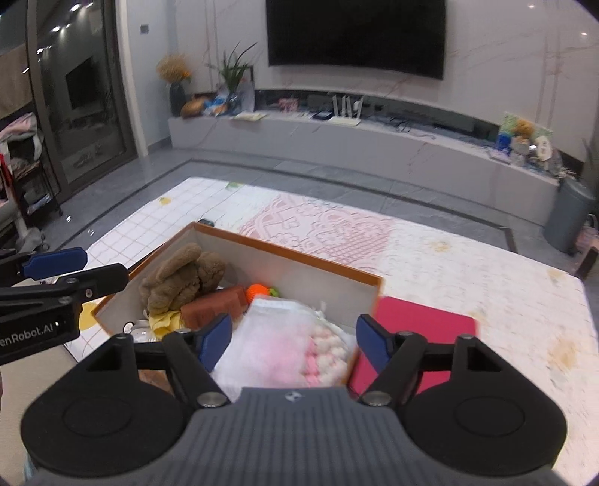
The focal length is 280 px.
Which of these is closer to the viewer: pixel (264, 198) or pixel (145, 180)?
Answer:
pixel (264, 198)
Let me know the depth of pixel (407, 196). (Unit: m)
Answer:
1.54
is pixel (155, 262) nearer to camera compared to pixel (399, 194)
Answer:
yes
